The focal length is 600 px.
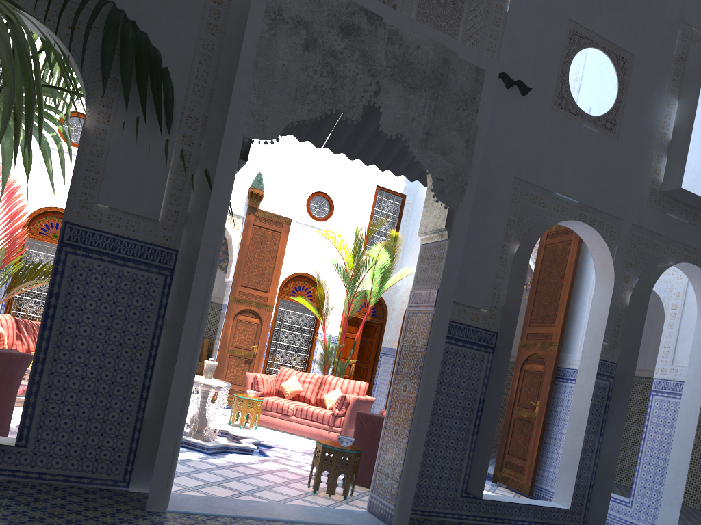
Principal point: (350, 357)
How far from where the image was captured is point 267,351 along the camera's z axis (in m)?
7.68

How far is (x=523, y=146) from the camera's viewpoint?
3.43 metres

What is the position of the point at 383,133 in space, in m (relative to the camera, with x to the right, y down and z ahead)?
(0.15, -1.03, 2.77)

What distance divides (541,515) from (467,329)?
127cm

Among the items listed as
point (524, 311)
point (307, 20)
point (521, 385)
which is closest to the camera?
point (307, 20)

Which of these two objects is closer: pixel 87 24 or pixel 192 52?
pixel 87 24

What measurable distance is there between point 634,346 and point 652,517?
1.32 m

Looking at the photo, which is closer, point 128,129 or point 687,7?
point 128,129

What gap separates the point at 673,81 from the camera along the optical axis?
12.7ft

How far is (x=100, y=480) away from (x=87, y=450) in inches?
5.7

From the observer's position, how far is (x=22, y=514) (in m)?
2.13

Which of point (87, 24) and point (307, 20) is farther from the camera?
point (307, 20)

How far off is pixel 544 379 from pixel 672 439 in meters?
1.27

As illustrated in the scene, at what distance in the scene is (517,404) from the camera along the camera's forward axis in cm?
559

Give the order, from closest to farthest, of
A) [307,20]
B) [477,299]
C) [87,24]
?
[87,24]
[307,20]
[477,299]

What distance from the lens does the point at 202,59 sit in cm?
270

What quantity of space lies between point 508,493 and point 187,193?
3.97m

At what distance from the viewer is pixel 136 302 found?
265 cm

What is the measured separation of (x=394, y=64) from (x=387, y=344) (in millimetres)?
5713

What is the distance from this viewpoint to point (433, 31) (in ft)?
9.30

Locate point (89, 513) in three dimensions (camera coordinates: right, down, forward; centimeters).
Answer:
(-100, 59, 228)

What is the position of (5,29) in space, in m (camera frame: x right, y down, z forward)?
(-1.19, -1.13, 2.06)

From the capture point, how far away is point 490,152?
3.34 metres
